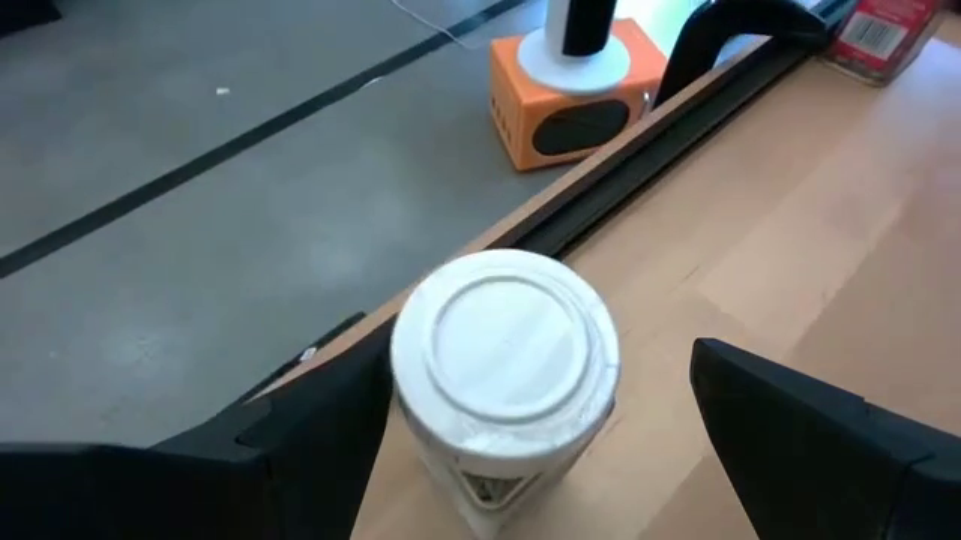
- Someone wants to drag the red packet at (885,32) to the white lid at (503,353). Do they drag it right or left in the picture?
Options: left | right
- left
- Okay, so there's the red packet at (885,32). Is the white lid at (503,353) farther from the camera than that, or closer?
Options: closer | farther
- closer
- The white lid at (503,353) won't move. To reach it, does the red packet at (885,32) go up or down in the image?
Options: down | up
- down
